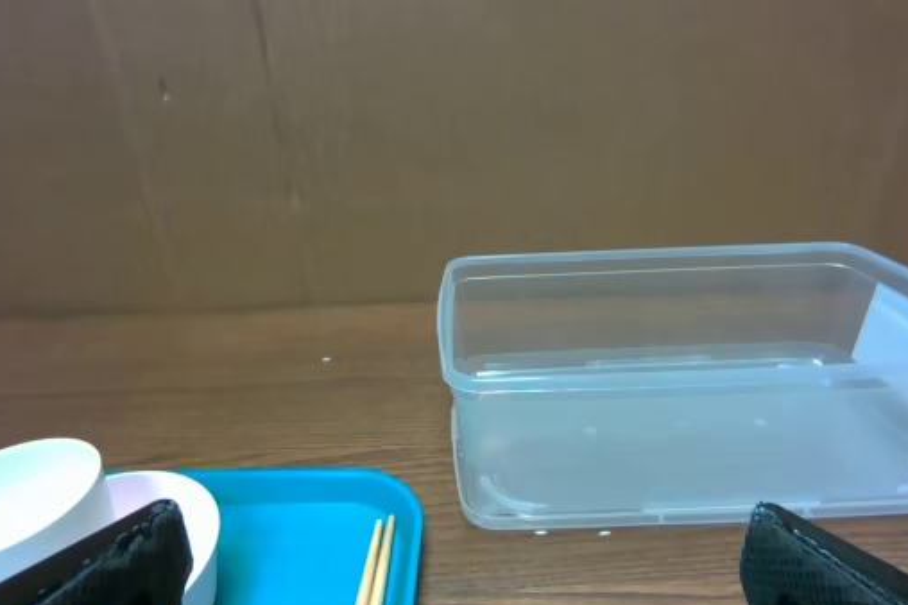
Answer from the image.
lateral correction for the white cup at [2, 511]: left
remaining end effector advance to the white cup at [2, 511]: 11.2 cm
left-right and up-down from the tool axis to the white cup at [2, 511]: left by 19.2 cm and down by 10.1 cm
